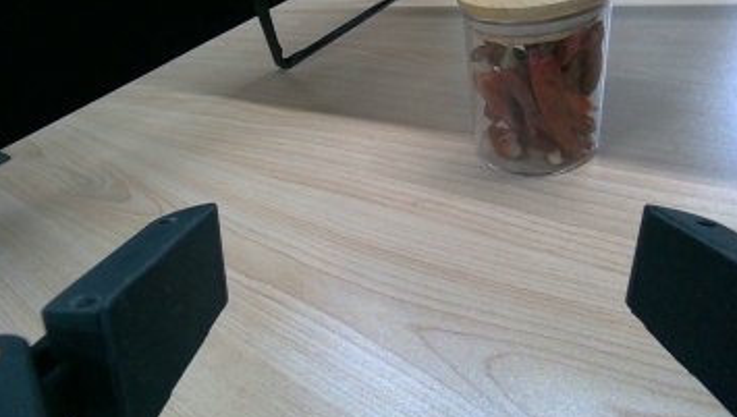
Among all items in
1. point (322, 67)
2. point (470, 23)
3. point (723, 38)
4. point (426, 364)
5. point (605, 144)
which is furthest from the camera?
point (322, 67)

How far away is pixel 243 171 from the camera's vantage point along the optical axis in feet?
0.82

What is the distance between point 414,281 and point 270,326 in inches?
2.04

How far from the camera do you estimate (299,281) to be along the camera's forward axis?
6.76 inches

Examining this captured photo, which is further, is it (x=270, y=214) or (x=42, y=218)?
(x=42, y=218)

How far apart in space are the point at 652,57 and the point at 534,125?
131 mm

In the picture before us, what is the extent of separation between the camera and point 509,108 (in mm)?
169

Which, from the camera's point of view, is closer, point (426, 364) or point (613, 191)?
point (426, 364)

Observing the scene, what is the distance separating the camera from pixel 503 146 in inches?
7.13

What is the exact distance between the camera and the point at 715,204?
15.3cm

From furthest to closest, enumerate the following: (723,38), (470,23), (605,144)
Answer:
(723,38), (605,144), (470,23)

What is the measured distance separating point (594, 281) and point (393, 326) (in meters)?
0.07

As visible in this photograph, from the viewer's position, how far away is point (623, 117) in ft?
0.68

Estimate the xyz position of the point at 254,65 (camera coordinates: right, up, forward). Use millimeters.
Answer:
(-97, 122, 386)

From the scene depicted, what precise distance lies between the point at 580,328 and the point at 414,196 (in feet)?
0.29

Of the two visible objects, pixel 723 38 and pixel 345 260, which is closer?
pixel 345 260

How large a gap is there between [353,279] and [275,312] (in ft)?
0.10

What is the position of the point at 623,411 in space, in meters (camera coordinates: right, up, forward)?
(0.063, -0.050, 0.110)

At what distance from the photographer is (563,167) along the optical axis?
0.18 metres

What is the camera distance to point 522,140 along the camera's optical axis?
0.17m

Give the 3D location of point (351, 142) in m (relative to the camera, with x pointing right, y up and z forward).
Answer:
(-0.009, 0.036, 0.247)

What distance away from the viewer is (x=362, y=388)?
131mm

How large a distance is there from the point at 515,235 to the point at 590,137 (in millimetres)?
54
